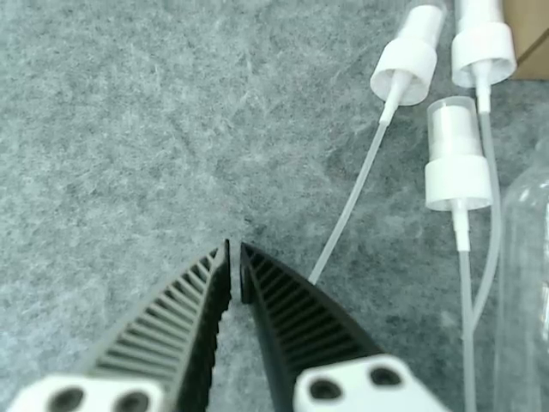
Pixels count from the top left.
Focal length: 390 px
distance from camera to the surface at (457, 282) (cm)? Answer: 14.1 cm
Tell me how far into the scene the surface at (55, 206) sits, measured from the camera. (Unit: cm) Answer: 15.7 cm
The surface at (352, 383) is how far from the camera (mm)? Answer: 73 mm
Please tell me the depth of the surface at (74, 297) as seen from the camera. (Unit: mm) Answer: 149 mm
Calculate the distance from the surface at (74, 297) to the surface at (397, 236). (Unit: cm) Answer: 12.5 cm
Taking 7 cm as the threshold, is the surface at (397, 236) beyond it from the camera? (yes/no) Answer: Yes
